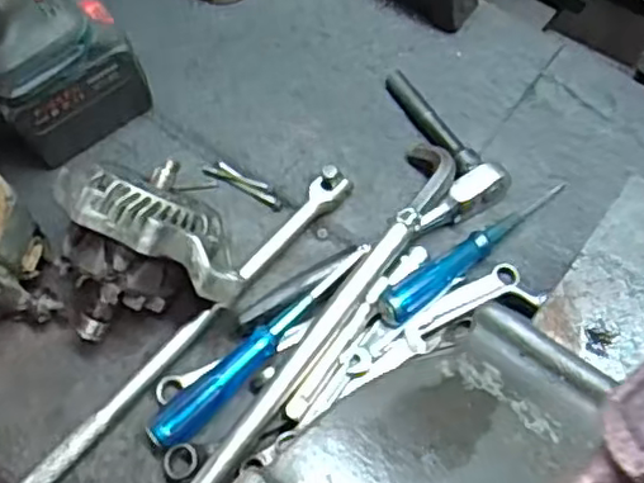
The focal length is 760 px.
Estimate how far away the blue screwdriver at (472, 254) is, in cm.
61.0
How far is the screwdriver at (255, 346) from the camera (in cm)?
55.3
